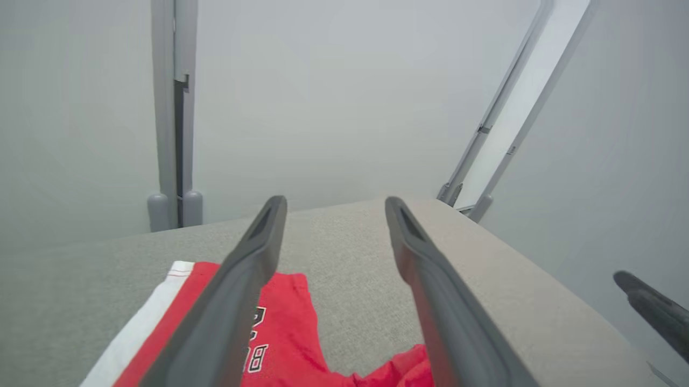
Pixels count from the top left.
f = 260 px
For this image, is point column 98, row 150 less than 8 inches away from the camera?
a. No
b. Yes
a

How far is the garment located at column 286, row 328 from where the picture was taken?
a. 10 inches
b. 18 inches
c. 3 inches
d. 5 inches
a

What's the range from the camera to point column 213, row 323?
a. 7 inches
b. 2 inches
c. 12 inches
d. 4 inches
b

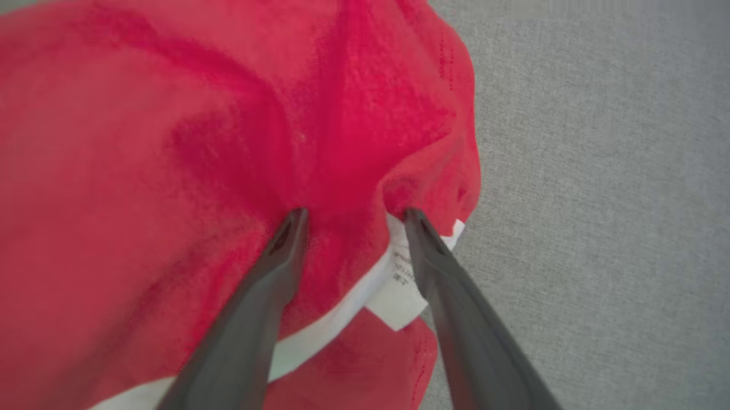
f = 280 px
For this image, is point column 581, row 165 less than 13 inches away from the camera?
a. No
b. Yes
b

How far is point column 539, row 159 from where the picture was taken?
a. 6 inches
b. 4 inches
a

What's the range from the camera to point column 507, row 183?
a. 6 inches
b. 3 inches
a

